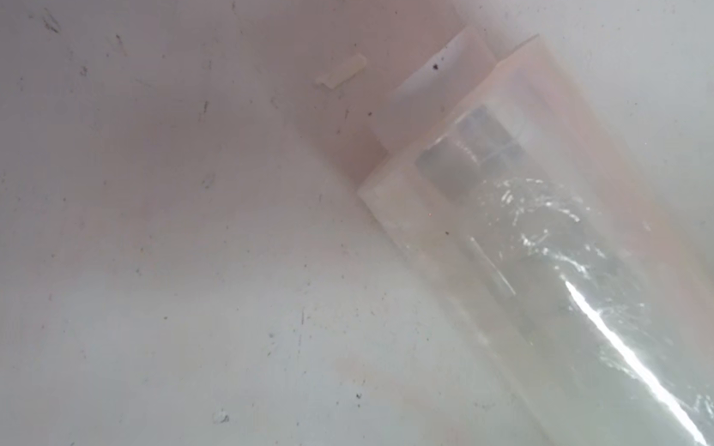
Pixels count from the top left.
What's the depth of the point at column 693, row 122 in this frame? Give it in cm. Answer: ~22.9 centimeters
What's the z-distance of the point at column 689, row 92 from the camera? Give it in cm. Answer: ~23.0 centimeters
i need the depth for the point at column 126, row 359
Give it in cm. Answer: ~16.7 centimeters
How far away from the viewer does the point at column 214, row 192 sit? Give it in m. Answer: ~0.176 meters
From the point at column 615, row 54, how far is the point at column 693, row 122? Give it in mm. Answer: ~46 millimeters
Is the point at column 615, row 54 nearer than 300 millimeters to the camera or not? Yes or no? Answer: yes
